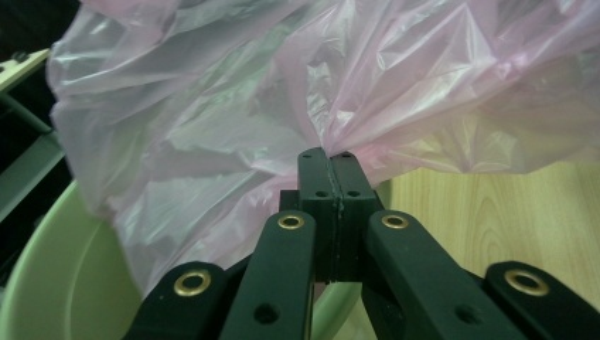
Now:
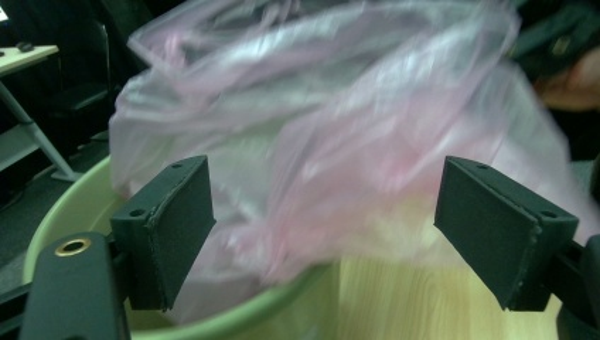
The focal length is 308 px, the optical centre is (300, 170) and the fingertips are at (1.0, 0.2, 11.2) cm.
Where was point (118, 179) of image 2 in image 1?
[92, 200]
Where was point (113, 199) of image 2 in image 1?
[96, 224]
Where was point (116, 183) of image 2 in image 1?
[92, 205]
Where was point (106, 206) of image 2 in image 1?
[90, 236]
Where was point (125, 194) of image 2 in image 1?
[107, 215]
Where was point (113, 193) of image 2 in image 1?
[92, 217]
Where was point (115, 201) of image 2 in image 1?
[99, 227]
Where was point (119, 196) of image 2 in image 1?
[101, 219]
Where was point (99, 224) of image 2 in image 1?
[84, 266]
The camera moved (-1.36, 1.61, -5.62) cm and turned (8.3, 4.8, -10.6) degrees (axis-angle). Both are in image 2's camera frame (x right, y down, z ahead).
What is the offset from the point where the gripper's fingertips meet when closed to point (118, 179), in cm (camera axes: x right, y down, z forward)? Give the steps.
Match in image 1: (92, 200)
Lens distortion: small
Corrected for the turn = (92, 200) rotated by (-8.3, -4.8, 10.6) degrees = (42, 204)
Disparity in x = 42 − 118 = -76 px
Pixels from centre = 42 − 300 = -258 px
Depth = (focal length × move right − pixels from centre × move ahead) / disparity = (308 × (-1.36) − (-258) × (-5.62)) / (-76) = (-418.88 − 1449.96) / (-76) = -1868.84 / (-76) = 24.6 cm
Right of the camera = (x − centre x) × depth / focal length = (118 − 300) × 24.6 / 308 = -14.5 cm
Down from the camera = (y − centre y) × depth / focal length = (179 − 170) × 24.6 / 308 = 0.7 cm
Offset = (right, down, depth) − fingertips = (-14.5, 0.7, 24.6) − (1.0, 0.2, 11.2) = (-15.5, 0.5, 13.4) cm
Between the fingers? no
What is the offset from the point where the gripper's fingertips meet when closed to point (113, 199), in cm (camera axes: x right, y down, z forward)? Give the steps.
Match in image 1: (96, 224)
Lens distortion: small
Corrected for the turn = (96, 224) rotated by (-8.3, -4.8, 10.6) degrees = (38, 231)
Disparity in x = 38 − 113 = -75 px
Pixels from centre = 38 − 300 = -262 px
Depth = (focal length × move right − pixels from centre × move ahead) / disparity = (308 × (-1.36) − (-262) × (-5.62)) / (-75) = (-418.88 − 1472.44) / (-75) = -1891.32 / (-75) = 25.2 cm
Right of the camera = (x − centre x) × depth / focal length = (113 − 300) × 25.2 / 308 = -15.3 cm
Down from the camera = (y − centre y) × depth / focal length = (199 − 170) × 25.2 / 308 = 2.4 cm
Offset = (right, down, depth) − fingertips = (-15.3, 2.4, 25.2) − (1.0, 0.2, 11.2) = (-16.3, 2.2, 14.0) cm
Between the fingers? no
